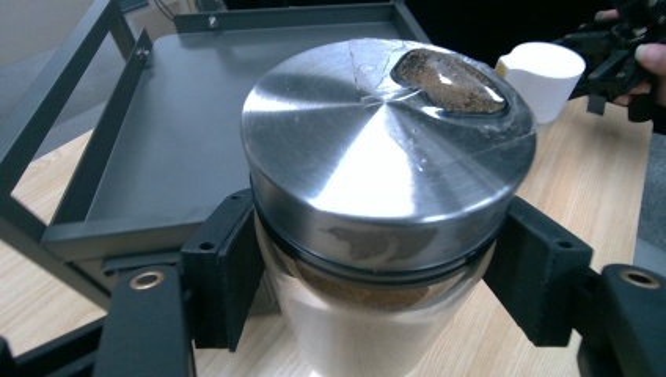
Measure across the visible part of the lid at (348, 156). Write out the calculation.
Real span ≈ 4.9 cm
Edge pixels: (247, 156), (531, 156)
Apparent span = 531 − 247 = 284 px
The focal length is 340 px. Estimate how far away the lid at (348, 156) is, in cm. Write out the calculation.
Distance = focal length × real span / apparent span = 340 × 4.9 / 284 = 5.9 cm
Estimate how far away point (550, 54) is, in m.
0.279
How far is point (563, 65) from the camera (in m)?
0.268
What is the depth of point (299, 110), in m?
0.066
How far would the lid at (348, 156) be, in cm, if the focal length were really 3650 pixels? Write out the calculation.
Distance = focal length × real span / apparent span = 3650 × 4.9 / 284 = 63.0 cm
